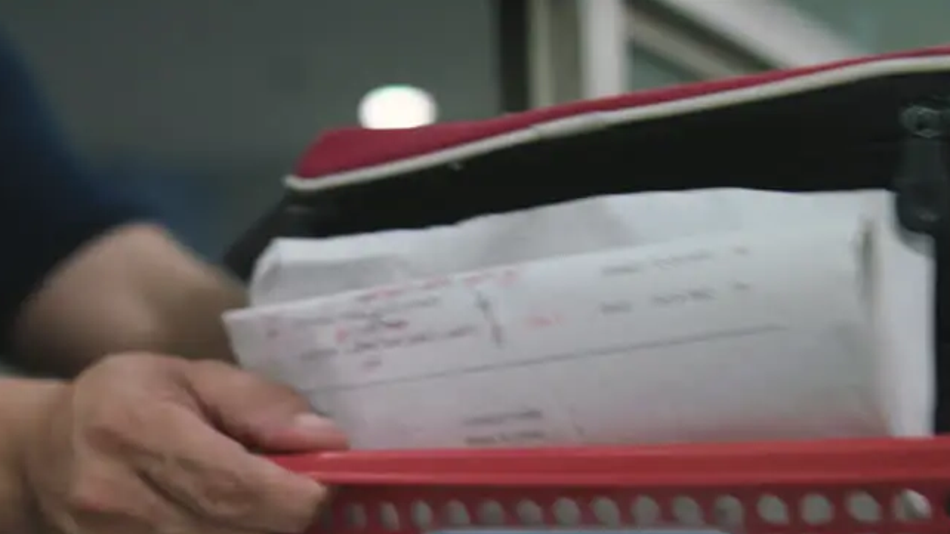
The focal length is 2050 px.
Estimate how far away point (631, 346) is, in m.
0.591
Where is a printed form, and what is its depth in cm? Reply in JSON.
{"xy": [607, 327], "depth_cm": 59.3}
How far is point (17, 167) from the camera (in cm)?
76.8
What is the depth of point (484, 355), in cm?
61.8
